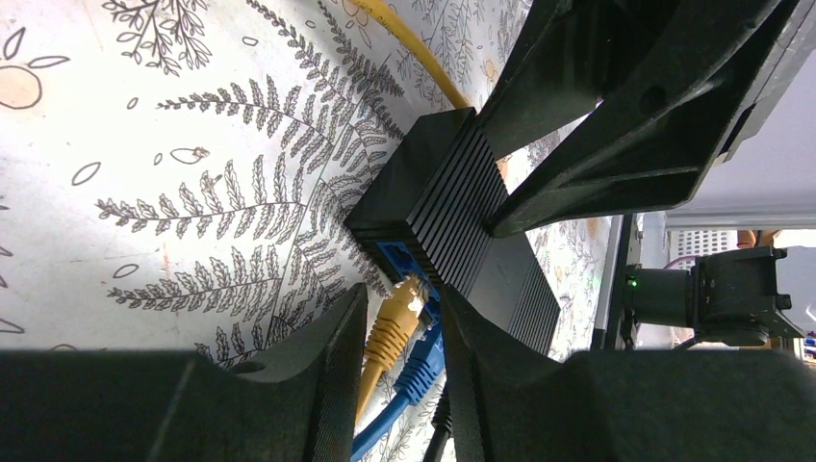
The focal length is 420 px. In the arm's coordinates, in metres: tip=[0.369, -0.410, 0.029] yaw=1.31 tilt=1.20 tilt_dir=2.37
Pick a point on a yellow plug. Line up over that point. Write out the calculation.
Yellow plug: at (400, 308)
Spot straight below the gripper: (398, 287)
Error right in the picture ≈ 0.000 m
Error up in the picture ≈ -0.007 m
Picture right, in the arm's axes = (cos(yaw), sin(yaw)) = (cos(1.31), sin(1.31)) = (0.258, 0.966)
Picture up, in the arm's axes = (-sin(yaw), cos(yaw)) = (-0.966, 0.258)
Move = error right × picture right + error up × picture up = 0.000 × (0.258, 0.966) + (-0.007) × (-0.966, 0.258) = (0.007, -0.002) m
Goal = tip + move = (0.369, -0.410) + (0.007, -0.002) = (0.376, -0.412) m
Length of the move = √(0.007² + (-0.002)²) = 0.007 m
Lined up already (within 0.02 m)? 0.007 < 0.02, so yes
